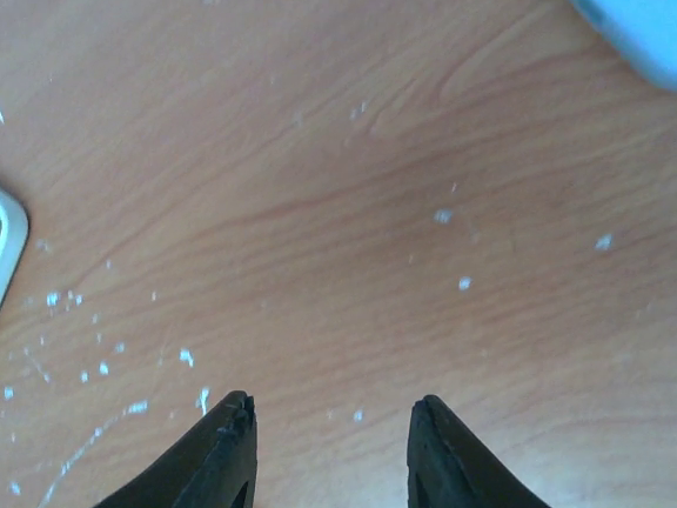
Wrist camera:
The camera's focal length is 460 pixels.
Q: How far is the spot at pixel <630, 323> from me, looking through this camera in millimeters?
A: 136
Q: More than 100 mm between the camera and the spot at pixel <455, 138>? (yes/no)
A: Yes
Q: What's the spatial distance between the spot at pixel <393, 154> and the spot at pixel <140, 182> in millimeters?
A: 110
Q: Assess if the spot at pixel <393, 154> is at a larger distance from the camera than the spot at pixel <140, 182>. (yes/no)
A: No
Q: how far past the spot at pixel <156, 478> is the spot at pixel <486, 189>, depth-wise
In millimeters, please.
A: 91
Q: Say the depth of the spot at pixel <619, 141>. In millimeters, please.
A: 137
